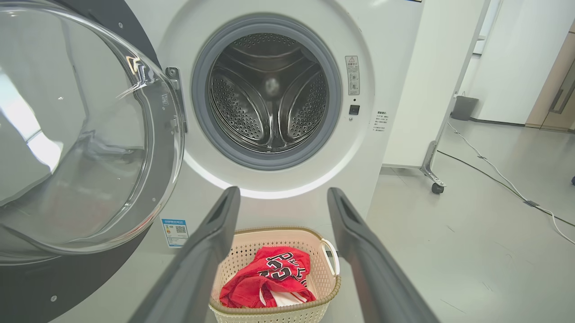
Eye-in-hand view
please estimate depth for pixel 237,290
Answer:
about 46.1 cm
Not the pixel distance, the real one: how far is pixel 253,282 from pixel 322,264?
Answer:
about 15.4 cm
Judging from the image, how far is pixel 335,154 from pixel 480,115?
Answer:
about 349.1 cm
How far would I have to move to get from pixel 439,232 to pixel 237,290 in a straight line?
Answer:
about 87.8 cm
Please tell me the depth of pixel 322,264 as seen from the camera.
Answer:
about 47.9 cm
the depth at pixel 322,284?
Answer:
about 45.2 cm
